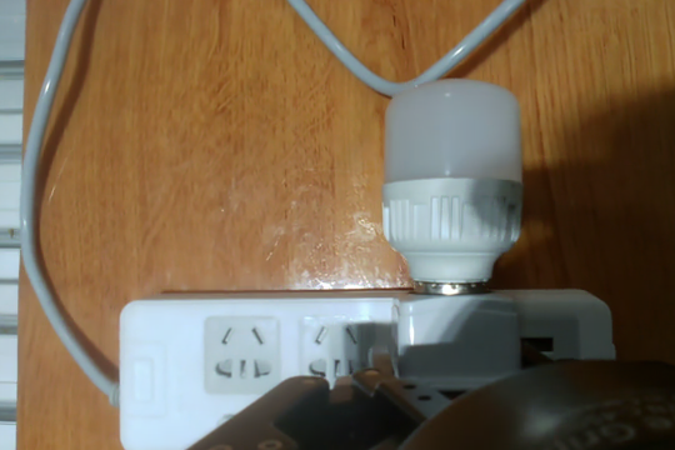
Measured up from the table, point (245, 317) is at 3.3 cm.
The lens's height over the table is 27.8 cm.
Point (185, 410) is 3.2 cm above the table.
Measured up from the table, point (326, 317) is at 3.2 cm.
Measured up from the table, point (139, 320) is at 3.3 cm.
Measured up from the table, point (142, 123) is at 0.0 cm.
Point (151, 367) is 3.3 cm above the table.
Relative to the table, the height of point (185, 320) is 3.3 cm.
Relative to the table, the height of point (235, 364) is 3.2 cm.
